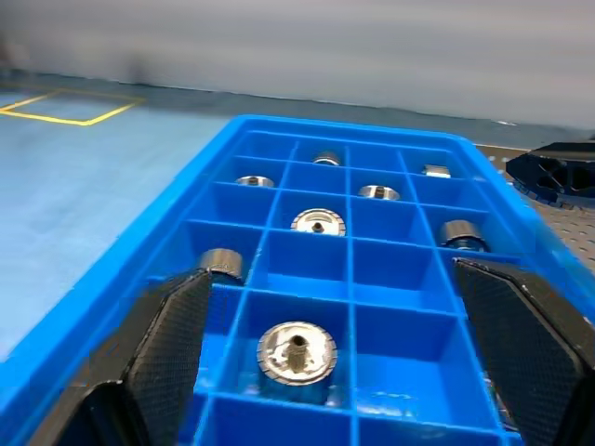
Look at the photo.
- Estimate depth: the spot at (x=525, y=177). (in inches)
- Close to 7.4 inches.
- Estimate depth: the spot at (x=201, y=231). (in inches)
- Close to 9.1 inches.
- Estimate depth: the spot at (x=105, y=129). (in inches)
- Close to 18.8 inches.
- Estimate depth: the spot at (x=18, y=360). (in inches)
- Close to 4.5 inches.
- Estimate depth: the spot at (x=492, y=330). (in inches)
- Close to 3.4 inches.
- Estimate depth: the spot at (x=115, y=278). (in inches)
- Close to 6.1 inches.
